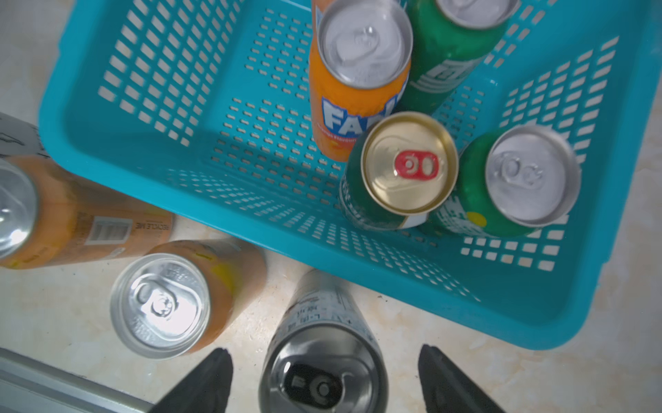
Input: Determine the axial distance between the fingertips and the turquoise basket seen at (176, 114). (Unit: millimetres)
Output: 151 mm in the pointing direction.
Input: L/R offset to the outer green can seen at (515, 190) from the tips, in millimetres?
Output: 105 mm to the right, roughly.
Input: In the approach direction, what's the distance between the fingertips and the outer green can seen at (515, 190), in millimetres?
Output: Estimated 60 mm.
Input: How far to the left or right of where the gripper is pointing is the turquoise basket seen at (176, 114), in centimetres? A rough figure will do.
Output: It comes to 13 cm to the left.
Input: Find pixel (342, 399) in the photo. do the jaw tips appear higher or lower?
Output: The jaw tips are higher in the photo.
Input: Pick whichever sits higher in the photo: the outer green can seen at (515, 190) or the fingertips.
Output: In the photo, the outer green can seen at (515, 190) appears higher than the fingertips.
